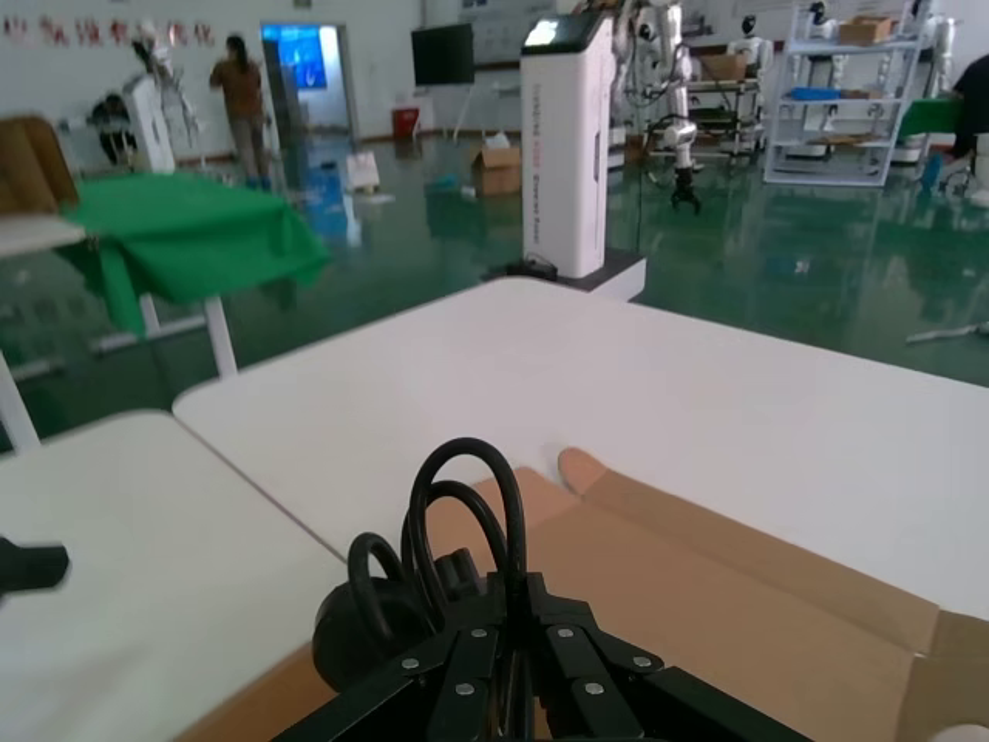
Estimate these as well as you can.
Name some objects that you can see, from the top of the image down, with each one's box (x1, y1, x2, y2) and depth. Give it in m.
1. brown cardboard box: [839, 15, 895, 46], 4.032 m
2. white metal shelf: [788, 37, 918, 56], 4.069 m
3. brown cardboard box: [695, 54, 746, 82], 5.023 m
4. green tablecloth: [899, 99, 961, 139], 3.893 m
5. brown cardboard box: [0, 117, 79, 213], 1.716 m
6. brown cardboard box: [471, 147, 521, 196], 4.798 m
7. white metal shelf: [766, 172, 882, 189], 4.721 m
8. green tablecloth: [63, 173, 329, 334], 1.644 m
9. brown cardboard box: [428, 448, 989, 742], 0.334 m
10. brown cardboard box: [176, 645, 335, 742], 0.318 m

